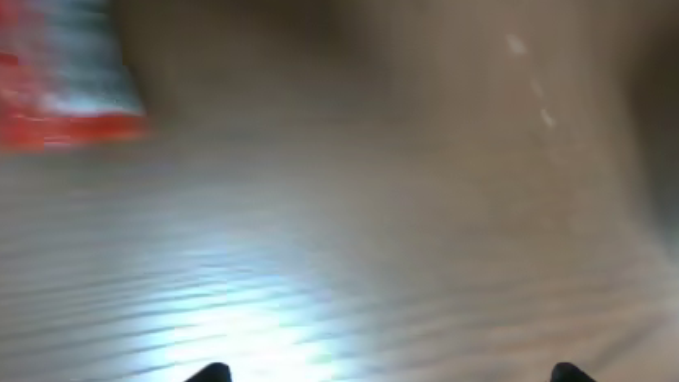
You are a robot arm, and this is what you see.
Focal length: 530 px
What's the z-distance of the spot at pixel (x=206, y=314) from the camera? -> 17.1 cm
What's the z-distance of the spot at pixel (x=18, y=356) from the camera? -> 15.8 cm
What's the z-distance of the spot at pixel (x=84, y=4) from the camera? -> 14.0 cm
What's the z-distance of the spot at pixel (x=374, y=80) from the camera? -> 17.1 cm
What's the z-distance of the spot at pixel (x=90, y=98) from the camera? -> 14.4 cm
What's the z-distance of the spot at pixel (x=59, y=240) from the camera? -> 15.5 cm
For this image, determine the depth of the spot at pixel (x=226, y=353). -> 17.5 cm
